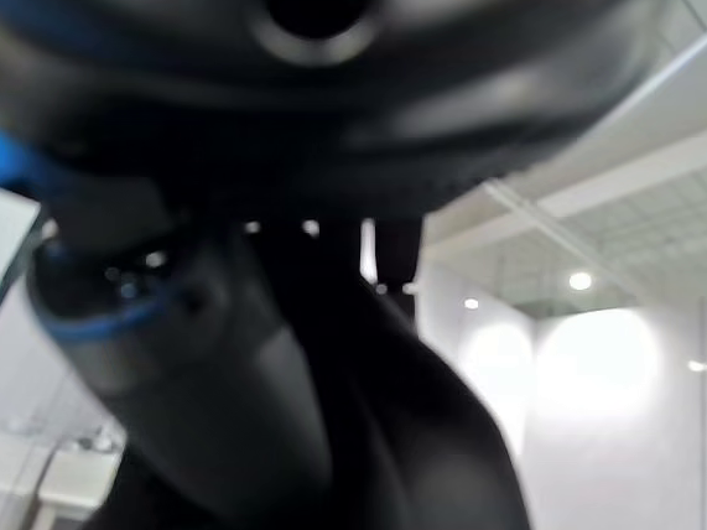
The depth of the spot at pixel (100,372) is 0.055 meters.
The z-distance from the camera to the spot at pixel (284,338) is 0.067 meters.
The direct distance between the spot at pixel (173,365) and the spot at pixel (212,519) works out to 0.039 meters.
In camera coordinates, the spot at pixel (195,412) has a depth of 0.059 meters.
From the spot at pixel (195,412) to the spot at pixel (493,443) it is 0.064 meters.
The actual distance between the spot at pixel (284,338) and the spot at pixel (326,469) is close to 0.029 meters.
